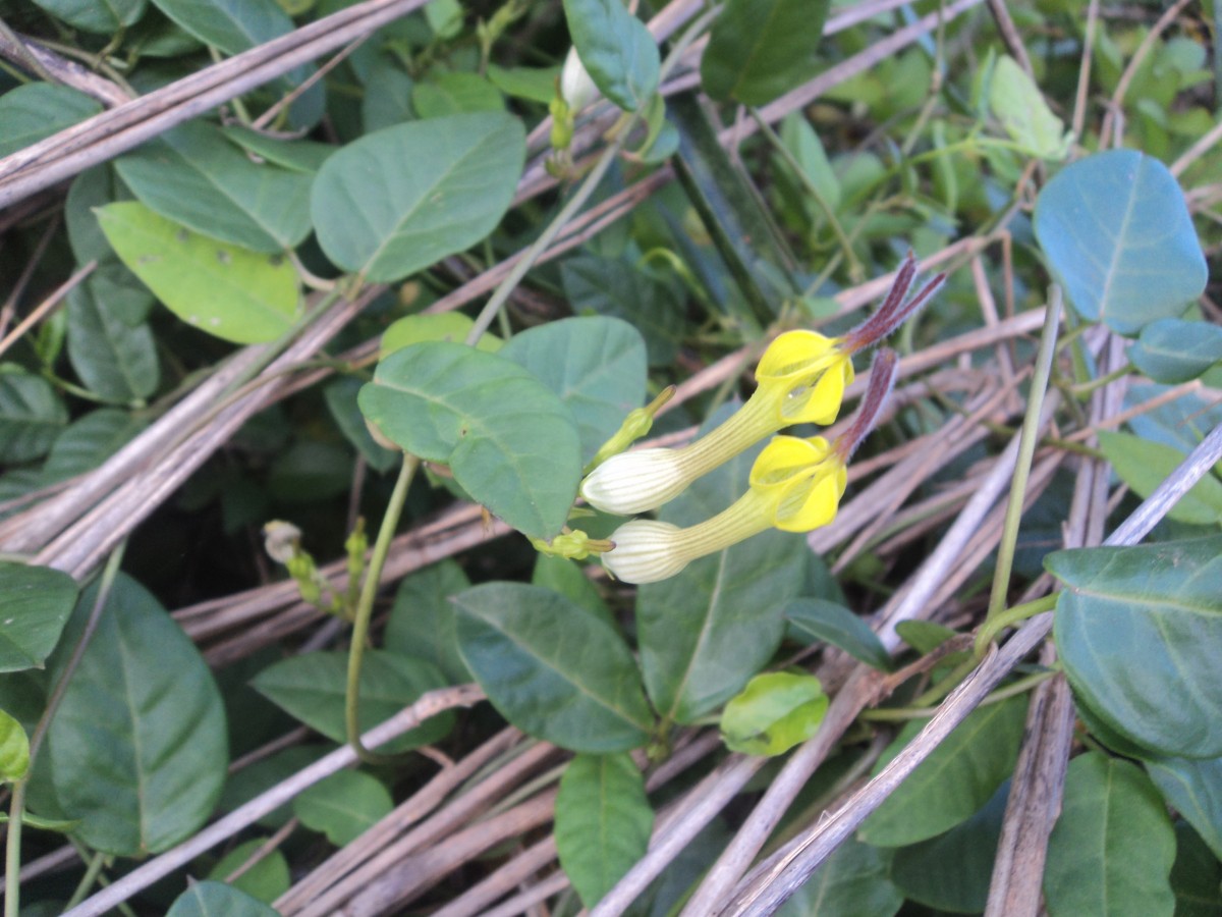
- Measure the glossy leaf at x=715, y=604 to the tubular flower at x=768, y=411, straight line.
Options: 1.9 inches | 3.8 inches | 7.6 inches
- 1.9 inches
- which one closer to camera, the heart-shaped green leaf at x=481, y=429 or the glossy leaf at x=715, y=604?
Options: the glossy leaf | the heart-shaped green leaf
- the heart-shaped green leaf
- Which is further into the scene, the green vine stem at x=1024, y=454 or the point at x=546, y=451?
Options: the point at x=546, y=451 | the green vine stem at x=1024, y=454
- the green vine stem at x=1024, y=454
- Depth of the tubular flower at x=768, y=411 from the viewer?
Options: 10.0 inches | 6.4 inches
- 6.4 inches
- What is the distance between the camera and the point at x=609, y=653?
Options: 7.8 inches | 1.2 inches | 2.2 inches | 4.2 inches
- 7.8 inches
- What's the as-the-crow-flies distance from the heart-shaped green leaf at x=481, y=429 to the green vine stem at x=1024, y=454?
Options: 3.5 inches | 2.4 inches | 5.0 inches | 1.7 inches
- 3.5 inches
